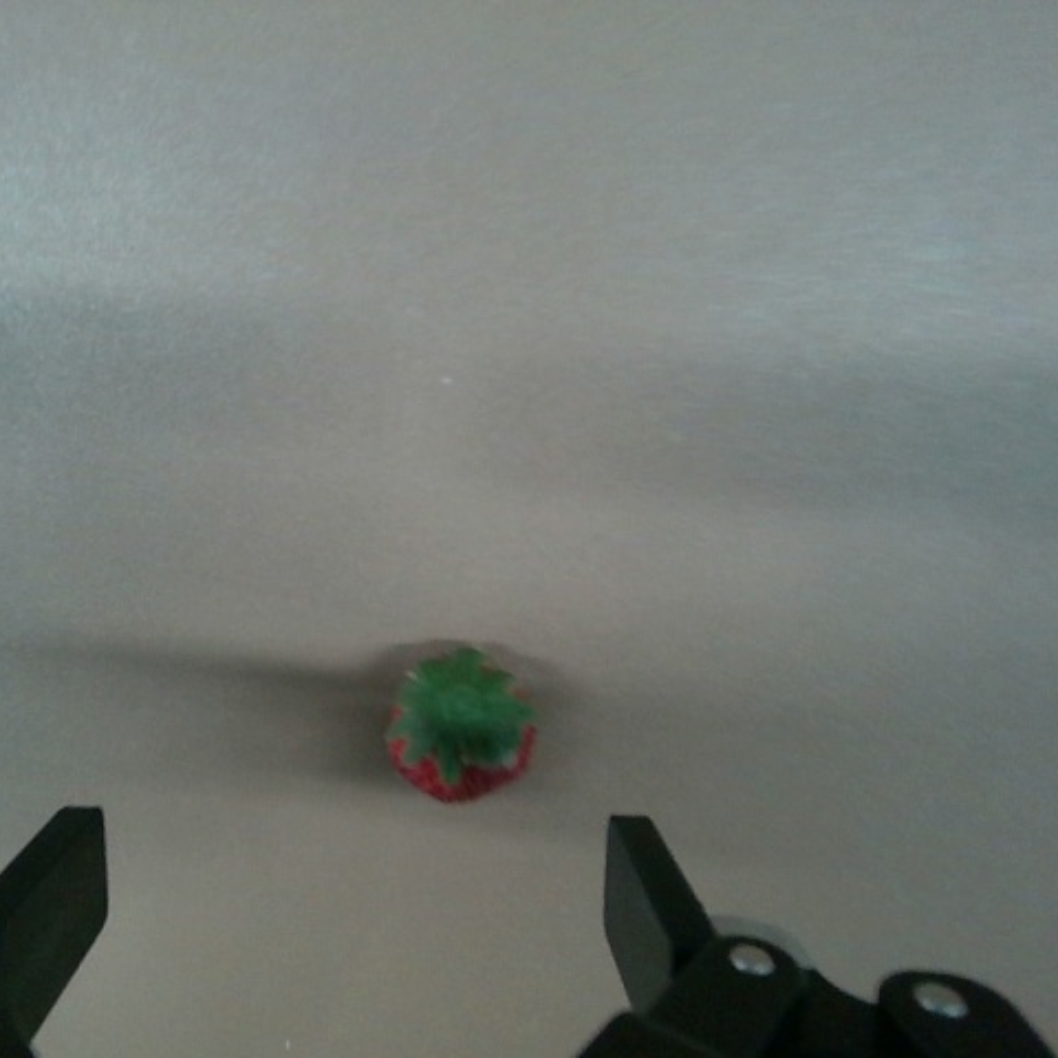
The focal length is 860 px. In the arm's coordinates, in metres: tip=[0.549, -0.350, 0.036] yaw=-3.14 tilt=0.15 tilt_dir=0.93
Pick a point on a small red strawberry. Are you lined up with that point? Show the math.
Small red strawberry: at (459, 737)
Where the gripper would land: (381, 767)
Error right in the image ≈ 0.018 m
Error up in the image ≈ 0.013 m
Image right, in the arm's axes = (cos(yaw), sin(yaw)) = (cos(-3.14), sin(-3.14)) = (-1.000, -0.002)
Image up, in the arm's axes = (-sin(yaw), cos(yaw)) = (0.002, -1.000)
Move = error right × image right + error up × image up = 0.018 × (-1.000, -0.002) + 0.013 × (0.002, -1.000) = (-0.018, -0.013) m
Target = tip + move = (0.549, -0.350) + (-0.018, -0.013) = (0.531, -0.363) m
Length of the move = √((-0.018)² + (-0.013)²) = 0.022 m
Lined up (within 0.02 m)? 0.022 ≥ 0.02, so no
